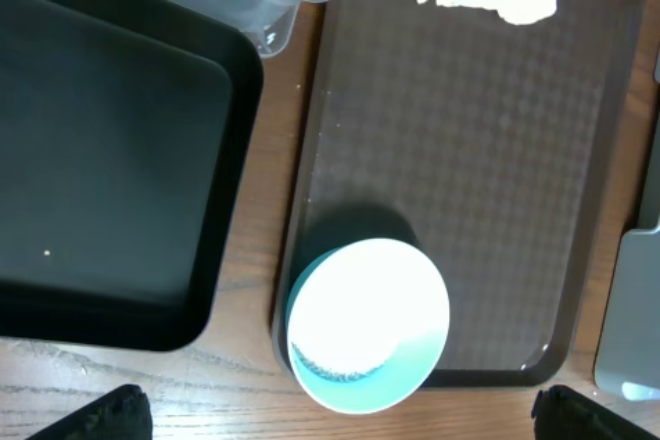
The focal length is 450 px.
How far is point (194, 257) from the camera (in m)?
0.29
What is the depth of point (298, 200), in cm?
30.8
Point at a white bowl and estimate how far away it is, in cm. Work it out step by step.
Position in the image: (368, 307)
Edges: (367, 240), (367, 412)
Apparent size = 412 - 240 = 172 px
Real size ~ 12.2 cm
Depth = focal length * real size / apparent size = 450 * 12.2 / 172 = 31.9 cm
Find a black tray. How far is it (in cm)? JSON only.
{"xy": [78, 102], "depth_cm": 25.3}
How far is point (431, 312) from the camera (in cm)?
32.8
